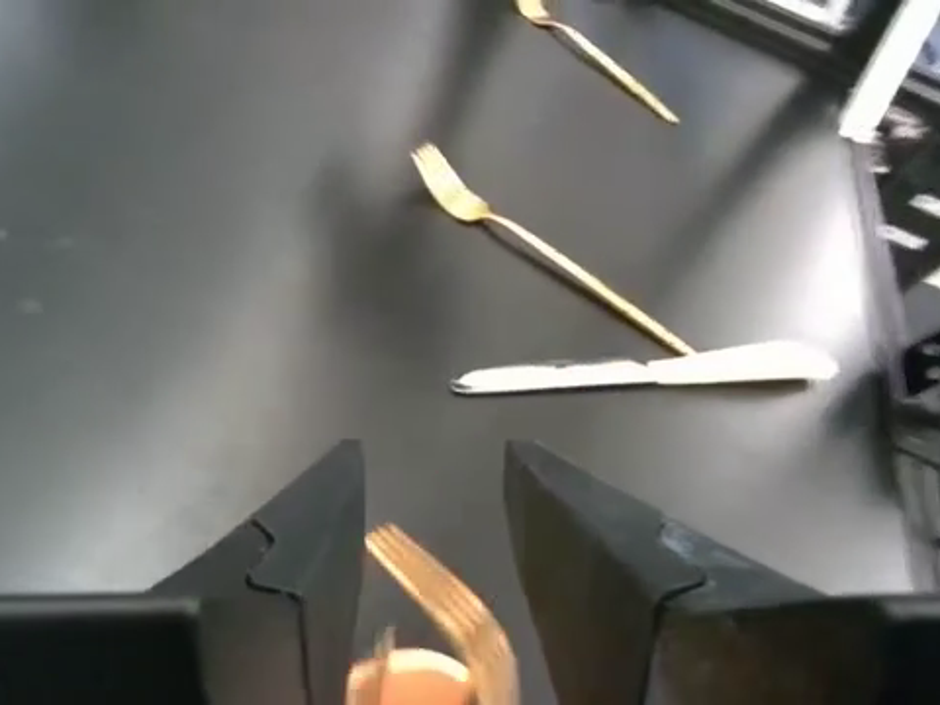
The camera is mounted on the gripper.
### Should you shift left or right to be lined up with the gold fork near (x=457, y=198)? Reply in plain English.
To line up with the gold fork near (x=457, y=198), the gripper must shift right.

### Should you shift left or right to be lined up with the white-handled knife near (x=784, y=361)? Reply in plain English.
To line up with the white-handled knife near (x=784, y=361), the gripper must shift right.

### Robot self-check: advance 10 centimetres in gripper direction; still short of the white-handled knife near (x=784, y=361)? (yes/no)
yes

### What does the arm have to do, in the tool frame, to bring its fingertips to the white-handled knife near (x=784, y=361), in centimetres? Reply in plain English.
Measured from the fingertips in the end effector's frame, the white-handled knife near (x=784, y=361) lies 20.7 centimetres to the right, 6.1 centimetres down and 22.2 centimetres forward.

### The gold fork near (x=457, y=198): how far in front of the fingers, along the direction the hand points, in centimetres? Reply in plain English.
Along the gripper's pointing direction, the gold fork near (x=457, y=198) lies ahead of the fingertips by 27.2 centimetres.

